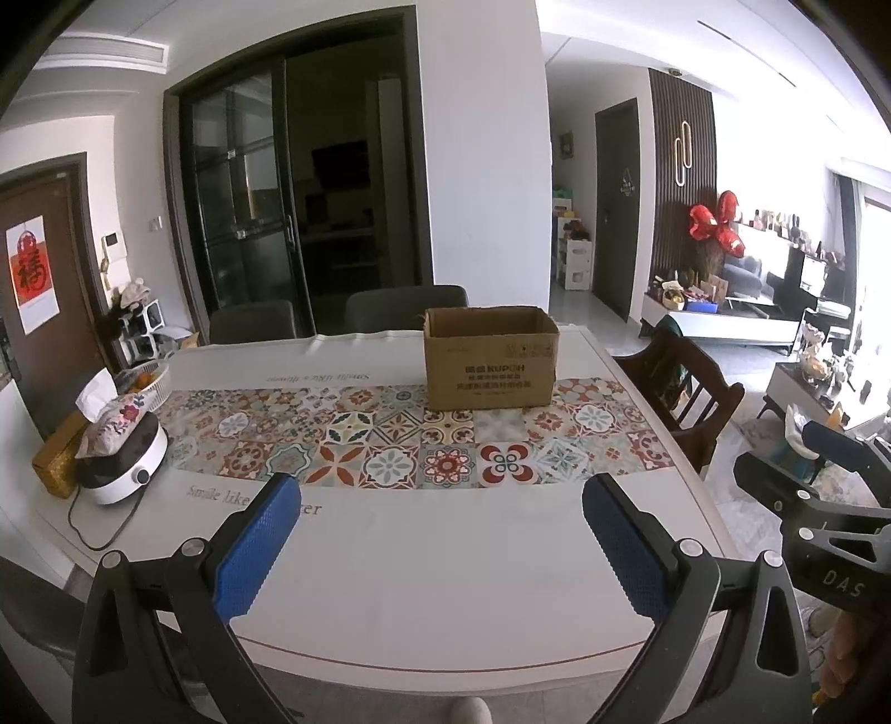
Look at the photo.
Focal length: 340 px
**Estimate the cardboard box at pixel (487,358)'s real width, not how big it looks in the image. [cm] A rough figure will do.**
23 cm or so.

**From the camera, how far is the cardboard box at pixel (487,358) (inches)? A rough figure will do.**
The cardboard box at pixel (487,358) sits about 23 in away.

